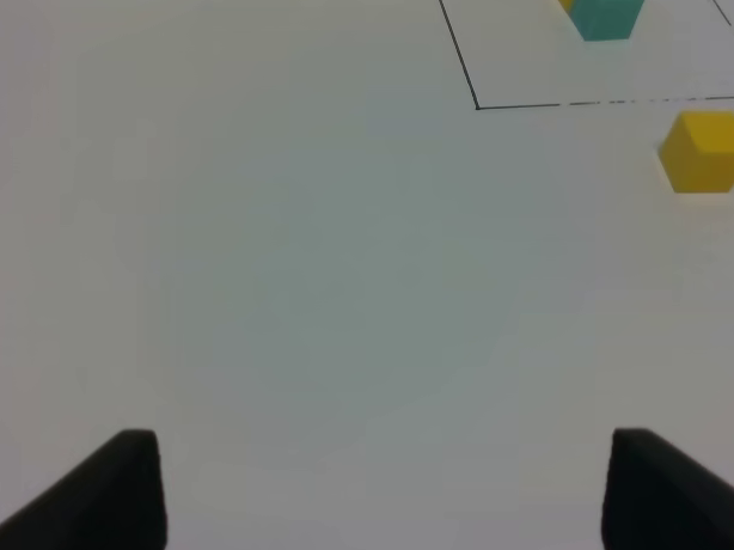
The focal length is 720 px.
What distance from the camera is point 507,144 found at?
512mm

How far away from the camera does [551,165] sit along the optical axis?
19.73 inches

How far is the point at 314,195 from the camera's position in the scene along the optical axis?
0.469m

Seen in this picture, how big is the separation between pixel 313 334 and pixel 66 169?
0.202 metres

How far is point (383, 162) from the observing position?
1.613ft

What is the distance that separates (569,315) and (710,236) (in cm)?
12.2

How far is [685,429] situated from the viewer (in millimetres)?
385

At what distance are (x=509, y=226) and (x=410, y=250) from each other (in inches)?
2.70

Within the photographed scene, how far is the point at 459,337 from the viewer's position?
0.410m

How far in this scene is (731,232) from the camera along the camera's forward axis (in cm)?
47.5

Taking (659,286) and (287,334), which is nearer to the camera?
(287,334)

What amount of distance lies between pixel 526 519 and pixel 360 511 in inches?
3.13

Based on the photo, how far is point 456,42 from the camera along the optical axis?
1.907 feet

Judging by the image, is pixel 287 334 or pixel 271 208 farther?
pixel 271 208

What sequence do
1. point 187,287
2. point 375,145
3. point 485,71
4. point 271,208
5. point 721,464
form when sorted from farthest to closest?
point 485,71 > point 375,145 > point 271,208 > point 187,287 > point 721,464

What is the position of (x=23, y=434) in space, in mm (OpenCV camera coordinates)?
(-168, 78, 359)

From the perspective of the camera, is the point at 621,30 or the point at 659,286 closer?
the point at 659,286

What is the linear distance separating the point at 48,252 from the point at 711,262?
1.319 ft

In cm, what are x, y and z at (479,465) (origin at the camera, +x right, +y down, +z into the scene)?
(5.6, 9.5, 36.6)

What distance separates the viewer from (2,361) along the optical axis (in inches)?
15.10

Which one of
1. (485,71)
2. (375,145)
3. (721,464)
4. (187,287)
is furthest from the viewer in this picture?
(485,71)

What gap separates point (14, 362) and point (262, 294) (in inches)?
5.24

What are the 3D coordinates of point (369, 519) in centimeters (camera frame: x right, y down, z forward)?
(0.1, 11.5, 34.6)
